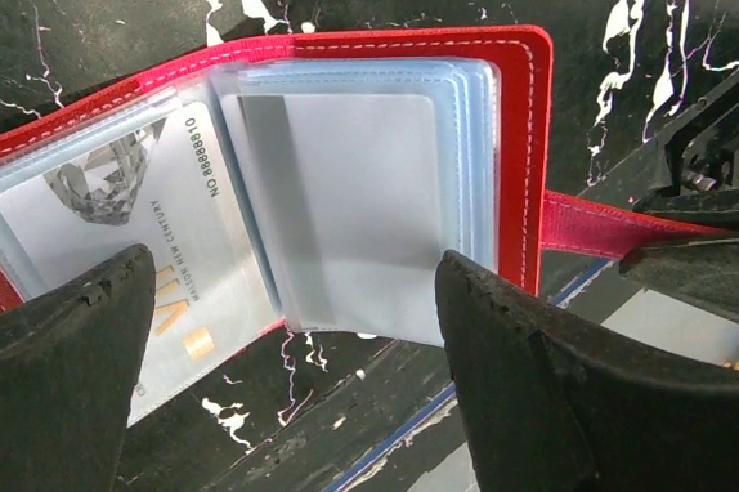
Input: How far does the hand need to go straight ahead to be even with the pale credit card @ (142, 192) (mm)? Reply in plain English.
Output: Close to 8 mm.
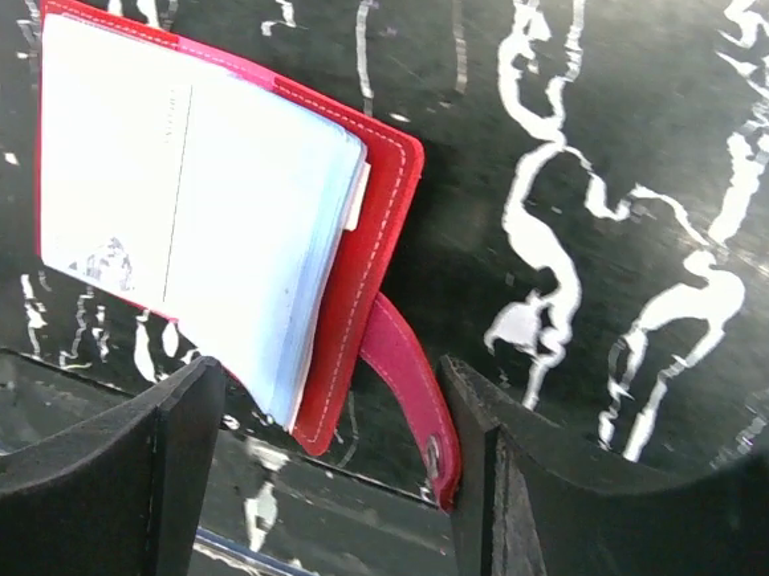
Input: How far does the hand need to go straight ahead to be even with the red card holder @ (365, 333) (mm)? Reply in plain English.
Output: Close to 16 mm.
